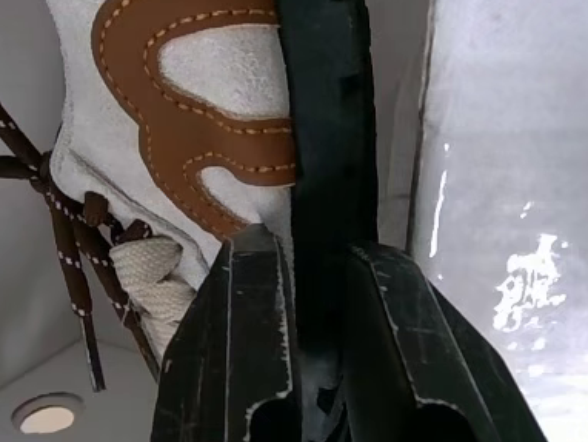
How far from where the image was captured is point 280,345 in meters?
0.067

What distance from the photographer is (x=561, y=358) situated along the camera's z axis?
0.118 metres

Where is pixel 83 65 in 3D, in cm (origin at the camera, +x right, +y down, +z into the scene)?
(-3.8, -2.8, 10.9)

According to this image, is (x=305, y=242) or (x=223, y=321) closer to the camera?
(x=223, y=321)

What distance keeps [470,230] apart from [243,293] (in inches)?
1.83

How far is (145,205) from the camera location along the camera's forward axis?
0.385 feet

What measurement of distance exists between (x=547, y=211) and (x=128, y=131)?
7.5 centimetres

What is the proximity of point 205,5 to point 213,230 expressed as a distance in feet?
0.126

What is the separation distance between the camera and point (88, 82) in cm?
11.0

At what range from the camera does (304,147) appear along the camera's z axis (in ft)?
0.304

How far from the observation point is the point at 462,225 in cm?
10.4

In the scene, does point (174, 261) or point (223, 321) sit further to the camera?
point (174, 261)

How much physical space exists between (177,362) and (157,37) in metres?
0.053

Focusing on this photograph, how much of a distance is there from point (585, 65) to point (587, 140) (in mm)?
12

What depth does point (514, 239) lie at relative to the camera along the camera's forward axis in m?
0.107

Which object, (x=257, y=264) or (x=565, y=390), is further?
(x=565, y=390)

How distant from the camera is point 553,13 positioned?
92 millimetres

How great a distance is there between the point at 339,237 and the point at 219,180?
2.2 cm

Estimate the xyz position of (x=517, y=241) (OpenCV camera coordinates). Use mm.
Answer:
(39, 3, 107)

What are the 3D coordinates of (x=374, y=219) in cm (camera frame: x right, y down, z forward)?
(1.3, 0.0, 10.3)

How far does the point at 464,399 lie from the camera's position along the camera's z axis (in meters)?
0.065
